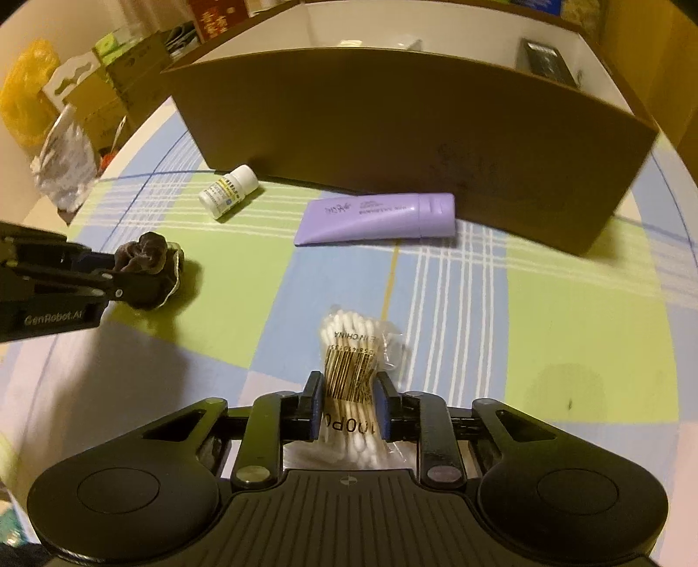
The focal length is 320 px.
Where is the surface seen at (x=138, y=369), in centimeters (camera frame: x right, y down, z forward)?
(-15.0, 4.8, 19.4)

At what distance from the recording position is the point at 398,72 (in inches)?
5.41

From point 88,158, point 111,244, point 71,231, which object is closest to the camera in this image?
point 111,244

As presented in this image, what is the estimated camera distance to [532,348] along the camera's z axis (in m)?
0.170

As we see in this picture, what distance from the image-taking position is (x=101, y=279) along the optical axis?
0.143 meters

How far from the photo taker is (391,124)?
6.77 inches

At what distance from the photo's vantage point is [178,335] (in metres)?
0.204

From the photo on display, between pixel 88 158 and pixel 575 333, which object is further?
pixel 88 158

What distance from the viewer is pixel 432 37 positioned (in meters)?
0.280

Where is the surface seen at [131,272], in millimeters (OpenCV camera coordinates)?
(-138, -19, 174)

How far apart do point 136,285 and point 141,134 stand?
0.354 m

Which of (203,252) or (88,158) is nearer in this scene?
(203,252)

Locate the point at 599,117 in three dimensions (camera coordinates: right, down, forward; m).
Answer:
(0.124, -0.091, 0.105)

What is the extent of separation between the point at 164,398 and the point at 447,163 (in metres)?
0.234

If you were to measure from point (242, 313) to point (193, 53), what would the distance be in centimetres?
23.6

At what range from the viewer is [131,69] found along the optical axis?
72.0cm

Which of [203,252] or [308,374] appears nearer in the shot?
[308,374]

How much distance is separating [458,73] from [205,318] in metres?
0.213

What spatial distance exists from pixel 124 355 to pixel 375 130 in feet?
0.773

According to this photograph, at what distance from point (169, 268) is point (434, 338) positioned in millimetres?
176

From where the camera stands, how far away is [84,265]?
163 millimetres

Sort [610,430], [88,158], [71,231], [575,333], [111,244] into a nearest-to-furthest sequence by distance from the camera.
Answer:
[610,430]
[575,333]
[111,244]
[71,231]
[88,158]

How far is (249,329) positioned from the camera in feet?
0.655
